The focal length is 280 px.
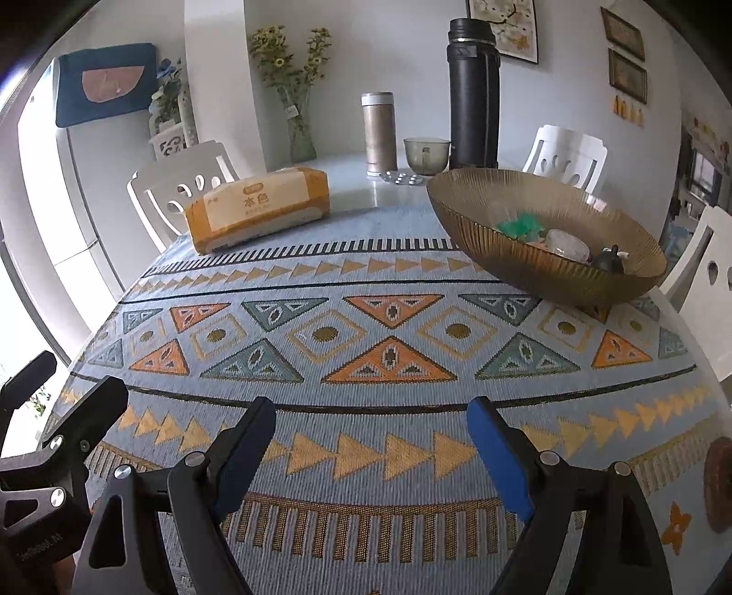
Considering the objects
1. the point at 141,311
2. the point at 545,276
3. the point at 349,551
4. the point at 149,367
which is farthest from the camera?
the point at 141,311

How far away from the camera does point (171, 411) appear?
16.1cm

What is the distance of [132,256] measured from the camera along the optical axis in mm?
750

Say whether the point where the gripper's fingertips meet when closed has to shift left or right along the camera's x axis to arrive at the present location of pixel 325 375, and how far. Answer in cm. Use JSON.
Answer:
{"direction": "left", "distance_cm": 2.9}

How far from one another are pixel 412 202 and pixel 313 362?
32.3 centimetres

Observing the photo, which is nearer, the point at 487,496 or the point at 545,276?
the point at 487,496

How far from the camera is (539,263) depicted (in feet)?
0.50

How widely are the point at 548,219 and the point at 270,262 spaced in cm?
35.6

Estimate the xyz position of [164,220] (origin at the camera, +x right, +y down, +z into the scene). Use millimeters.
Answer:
(-489, -250, 512)

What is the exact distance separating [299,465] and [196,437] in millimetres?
74

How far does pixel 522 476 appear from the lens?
0.207ft

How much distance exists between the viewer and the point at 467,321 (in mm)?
206

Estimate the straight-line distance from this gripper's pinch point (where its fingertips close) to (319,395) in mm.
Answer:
51

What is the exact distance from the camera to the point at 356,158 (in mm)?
760

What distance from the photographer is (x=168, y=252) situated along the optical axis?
14.52 inches

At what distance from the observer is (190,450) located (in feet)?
0.46

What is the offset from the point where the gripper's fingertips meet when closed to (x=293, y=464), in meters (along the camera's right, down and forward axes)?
(-0.042, 0.039, 0.007)

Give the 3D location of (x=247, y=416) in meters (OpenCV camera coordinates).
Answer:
(-0.044, 0.033, 0.092)

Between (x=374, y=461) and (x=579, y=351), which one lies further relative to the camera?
(x=579, y=351)

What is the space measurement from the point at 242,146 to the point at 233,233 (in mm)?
624

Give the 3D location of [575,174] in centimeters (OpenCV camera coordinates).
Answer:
(53.5, -39.1, 50.5)

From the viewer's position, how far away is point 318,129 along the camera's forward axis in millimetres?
783

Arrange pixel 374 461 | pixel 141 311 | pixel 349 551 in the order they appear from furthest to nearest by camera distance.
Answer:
1. pixel 141 311
2. pixel 374 461
3. pixel 349 551

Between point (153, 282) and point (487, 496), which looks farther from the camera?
point (153, 282)

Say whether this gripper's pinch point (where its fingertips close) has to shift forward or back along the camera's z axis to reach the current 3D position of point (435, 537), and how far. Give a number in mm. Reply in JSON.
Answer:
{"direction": "back", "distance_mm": 27}

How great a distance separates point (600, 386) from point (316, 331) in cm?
21.7

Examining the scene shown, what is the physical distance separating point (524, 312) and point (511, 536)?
0.564 ft
